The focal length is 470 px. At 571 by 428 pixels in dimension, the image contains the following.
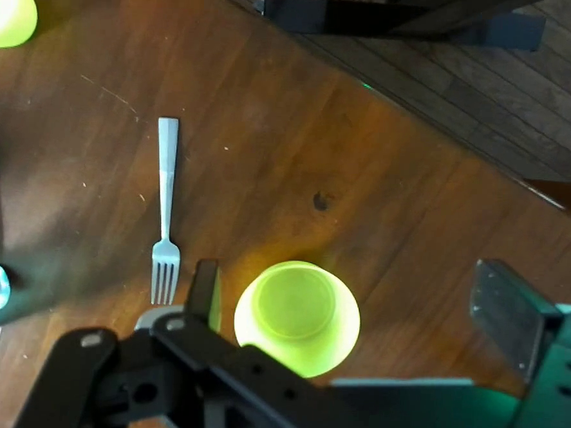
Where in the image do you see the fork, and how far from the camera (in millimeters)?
[167, 194], 465 millimeters

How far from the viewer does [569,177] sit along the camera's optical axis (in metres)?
1.28

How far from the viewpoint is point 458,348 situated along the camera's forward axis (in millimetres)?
521

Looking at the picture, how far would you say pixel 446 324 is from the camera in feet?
1.68

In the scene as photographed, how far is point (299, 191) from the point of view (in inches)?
18.61

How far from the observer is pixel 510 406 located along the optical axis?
0.09 metres

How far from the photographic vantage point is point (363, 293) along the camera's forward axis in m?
0.50

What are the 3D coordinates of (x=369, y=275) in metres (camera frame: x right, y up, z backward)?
(0.087, -0.065, -0.496)

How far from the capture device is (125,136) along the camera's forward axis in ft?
1.49

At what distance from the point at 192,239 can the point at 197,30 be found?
0.658ft

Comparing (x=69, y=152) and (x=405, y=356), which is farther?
(x=405, y=356)

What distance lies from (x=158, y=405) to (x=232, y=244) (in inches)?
14.65

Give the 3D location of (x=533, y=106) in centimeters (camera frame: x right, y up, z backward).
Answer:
(62.4, 27.2, -124.0)

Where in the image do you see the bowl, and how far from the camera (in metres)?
(294, 304), 0.500 metres

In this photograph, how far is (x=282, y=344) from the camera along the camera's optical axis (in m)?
0.50

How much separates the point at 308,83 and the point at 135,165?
0.18m

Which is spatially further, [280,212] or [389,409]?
[280,212]

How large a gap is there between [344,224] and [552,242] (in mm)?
211

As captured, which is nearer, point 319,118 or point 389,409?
point 389,409
